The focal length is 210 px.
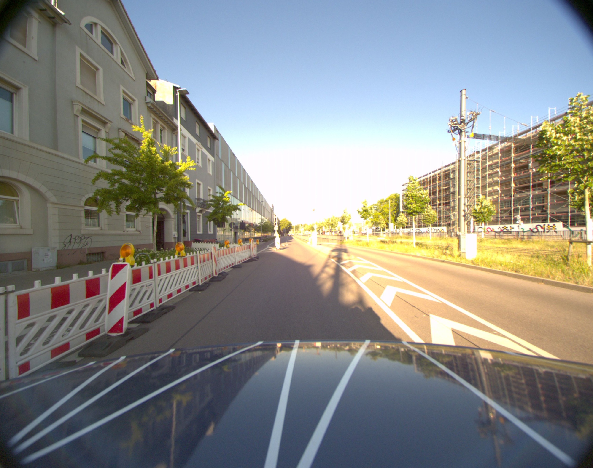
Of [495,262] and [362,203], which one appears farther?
[362,203]

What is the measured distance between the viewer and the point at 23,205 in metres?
8.25

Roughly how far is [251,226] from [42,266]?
188 ft

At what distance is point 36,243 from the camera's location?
28.2ft

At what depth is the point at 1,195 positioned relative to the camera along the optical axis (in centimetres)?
807

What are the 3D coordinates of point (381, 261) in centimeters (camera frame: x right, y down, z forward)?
(460, 141, 1147)

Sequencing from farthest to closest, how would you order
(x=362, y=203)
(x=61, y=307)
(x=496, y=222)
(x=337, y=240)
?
(x=496, y=222)
(x=337, y=240)
(x=362, y=203)
(x=61, y=307)

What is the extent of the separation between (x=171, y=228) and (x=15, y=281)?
1120cm

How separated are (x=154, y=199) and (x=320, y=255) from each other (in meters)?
11.1

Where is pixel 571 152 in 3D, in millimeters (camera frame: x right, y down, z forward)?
(8917, -2713, 6789)

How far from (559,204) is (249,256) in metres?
56.2

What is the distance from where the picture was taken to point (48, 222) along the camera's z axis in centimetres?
900

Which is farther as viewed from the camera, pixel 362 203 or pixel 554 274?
pixel 362 203

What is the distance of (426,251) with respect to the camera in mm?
14607

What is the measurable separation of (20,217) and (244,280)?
30.4 feet

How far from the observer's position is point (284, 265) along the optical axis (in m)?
11.2

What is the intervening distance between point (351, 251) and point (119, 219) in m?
16.9

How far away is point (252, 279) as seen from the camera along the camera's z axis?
798cm

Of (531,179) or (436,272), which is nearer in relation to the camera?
(436,272)

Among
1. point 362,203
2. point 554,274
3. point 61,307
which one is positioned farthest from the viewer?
point 362,203

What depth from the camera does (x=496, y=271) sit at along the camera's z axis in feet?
24.1

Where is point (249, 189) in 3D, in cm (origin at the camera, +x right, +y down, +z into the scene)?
(-1266, -1224, 5448)

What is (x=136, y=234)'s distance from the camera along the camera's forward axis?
45.9 ft
